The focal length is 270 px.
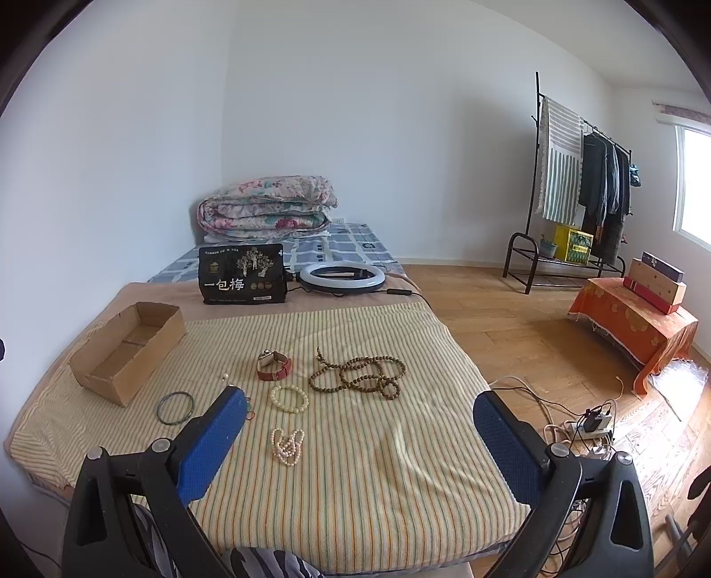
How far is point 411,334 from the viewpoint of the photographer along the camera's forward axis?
0.560 metres

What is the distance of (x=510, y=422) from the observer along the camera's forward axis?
7.7 centimetres

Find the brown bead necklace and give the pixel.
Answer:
(358, 372)

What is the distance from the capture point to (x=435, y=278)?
5.950 feet

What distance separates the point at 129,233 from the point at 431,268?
6.293 ft

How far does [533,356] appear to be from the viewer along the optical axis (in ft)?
3.371

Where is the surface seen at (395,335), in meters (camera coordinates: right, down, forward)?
(0.078, 0.055, 0.555)

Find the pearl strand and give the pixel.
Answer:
(288, 446)

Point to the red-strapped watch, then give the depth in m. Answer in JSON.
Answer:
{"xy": [274, 365], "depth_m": 0.462}

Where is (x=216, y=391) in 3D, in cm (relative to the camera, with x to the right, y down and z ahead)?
(-23.0, 13.4, 39.0)

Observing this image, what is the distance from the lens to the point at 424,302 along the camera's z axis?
2.362 feet

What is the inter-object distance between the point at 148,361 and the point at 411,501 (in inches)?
18.92

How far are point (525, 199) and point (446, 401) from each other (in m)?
2.227

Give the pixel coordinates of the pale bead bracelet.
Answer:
(290, 398)

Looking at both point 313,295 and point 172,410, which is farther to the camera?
point 313,295

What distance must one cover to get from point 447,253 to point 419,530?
6.752 feet

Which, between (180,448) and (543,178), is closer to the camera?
(180,448)

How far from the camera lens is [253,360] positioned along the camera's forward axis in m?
0.469

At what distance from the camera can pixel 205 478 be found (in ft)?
0.215

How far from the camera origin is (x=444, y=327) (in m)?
0.594

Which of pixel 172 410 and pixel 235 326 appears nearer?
pixel 172 410
